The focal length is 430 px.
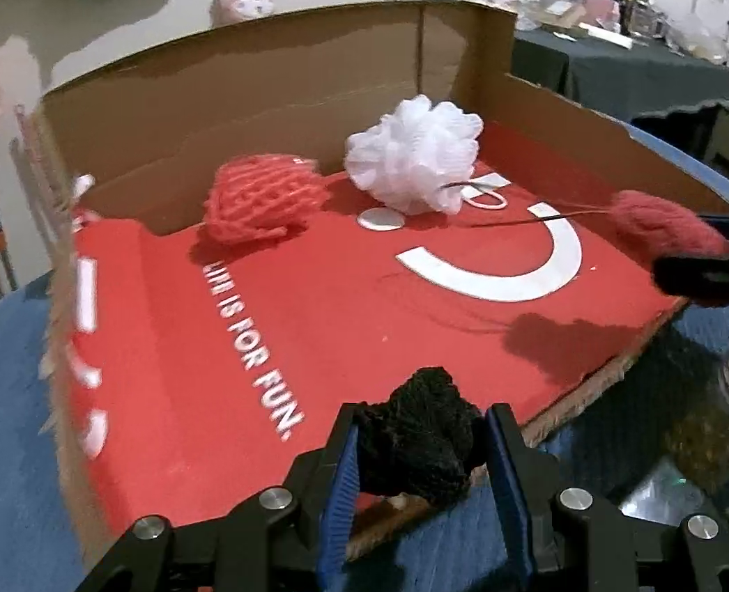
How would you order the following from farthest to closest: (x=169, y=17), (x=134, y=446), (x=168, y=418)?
1. (x=169, y=17)
2. (x=168, y=418)
3. (x=134, y=446)

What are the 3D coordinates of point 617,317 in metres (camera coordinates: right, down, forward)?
(0.146, 0.012, 0.219)

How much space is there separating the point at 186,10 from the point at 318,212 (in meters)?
0.943

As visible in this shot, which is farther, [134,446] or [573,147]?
[573,147]

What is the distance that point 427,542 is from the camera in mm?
148

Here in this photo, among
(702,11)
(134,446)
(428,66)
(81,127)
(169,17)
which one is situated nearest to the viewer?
(134,446)

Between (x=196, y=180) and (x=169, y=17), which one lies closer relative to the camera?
(x=196, y=180)

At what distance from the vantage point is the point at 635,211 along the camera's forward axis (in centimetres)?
15.4

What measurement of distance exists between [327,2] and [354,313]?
3.726 ft

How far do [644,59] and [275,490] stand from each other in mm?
1163

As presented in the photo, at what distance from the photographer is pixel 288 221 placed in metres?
0.275

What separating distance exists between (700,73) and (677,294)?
1415mm

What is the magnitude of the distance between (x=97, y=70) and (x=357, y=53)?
185 millimetres

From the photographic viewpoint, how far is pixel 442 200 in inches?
10.85

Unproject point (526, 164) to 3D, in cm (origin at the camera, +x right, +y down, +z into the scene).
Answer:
(13.3, -11.1, 33.0)

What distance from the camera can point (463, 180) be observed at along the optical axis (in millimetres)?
279

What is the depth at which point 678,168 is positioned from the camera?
216mm

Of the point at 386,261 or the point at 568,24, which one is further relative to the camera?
the point at 568,24

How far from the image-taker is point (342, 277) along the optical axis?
254mm

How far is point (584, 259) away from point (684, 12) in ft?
6.068

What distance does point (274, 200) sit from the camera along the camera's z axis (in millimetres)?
259

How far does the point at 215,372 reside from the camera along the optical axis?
0.209 metres

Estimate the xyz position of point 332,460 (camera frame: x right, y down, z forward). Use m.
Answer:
(-0.008, 0.036, 0.091)
